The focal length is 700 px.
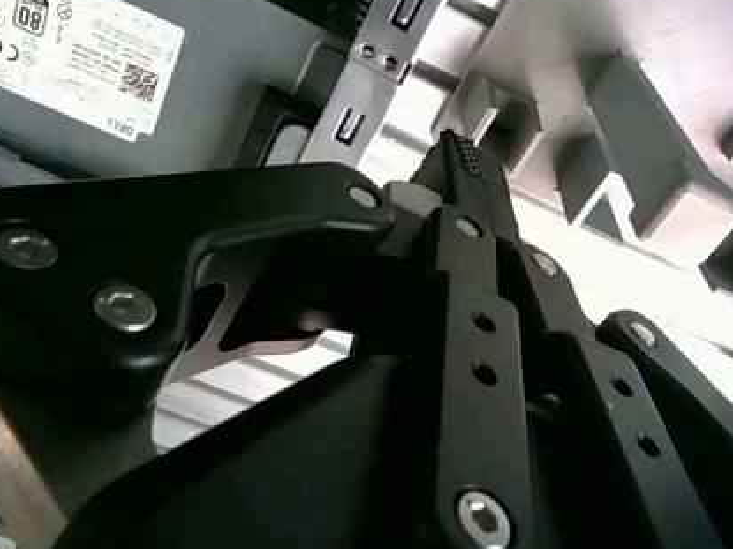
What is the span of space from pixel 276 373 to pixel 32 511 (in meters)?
0.410

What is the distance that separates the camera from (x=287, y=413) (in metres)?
0.079

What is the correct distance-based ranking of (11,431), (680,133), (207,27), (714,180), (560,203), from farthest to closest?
(560,203), (680,133), (714,180), (207,27), (11,431)

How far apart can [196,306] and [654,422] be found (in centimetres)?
6.4

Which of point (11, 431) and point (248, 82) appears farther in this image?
point (248, 82)

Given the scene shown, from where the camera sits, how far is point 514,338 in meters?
0.097

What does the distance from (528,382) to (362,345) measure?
0.089 feet

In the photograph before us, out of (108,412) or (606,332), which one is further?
(606,332)

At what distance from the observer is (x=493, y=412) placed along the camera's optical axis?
0.080 m

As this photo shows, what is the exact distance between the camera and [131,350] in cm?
7.4

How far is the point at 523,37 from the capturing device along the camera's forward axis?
0.339 metres

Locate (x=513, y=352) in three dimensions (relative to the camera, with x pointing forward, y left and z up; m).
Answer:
(0.093, -0.020, -0.010)

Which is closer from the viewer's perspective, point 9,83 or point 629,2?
point 9,83

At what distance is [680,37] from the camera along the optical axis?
330mm

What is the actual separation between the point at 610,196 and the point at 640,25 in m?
0.097

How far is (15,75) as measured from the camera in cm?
21.2

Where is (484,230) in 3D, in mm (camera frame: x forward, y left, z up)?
(123, -21, 8)

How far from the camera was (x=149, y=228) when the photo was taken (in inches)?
3.55

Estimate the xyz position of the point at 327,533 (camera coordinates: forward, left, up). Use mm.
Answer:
(68, 4, -24)

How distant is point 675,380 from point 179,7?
6.39 inches

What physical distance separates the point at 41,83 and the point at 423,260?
15.6 cm

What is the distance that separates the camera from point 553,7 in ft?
1.078

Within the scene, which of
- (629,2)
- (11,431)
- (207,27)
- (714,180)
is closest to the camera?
(11,431)
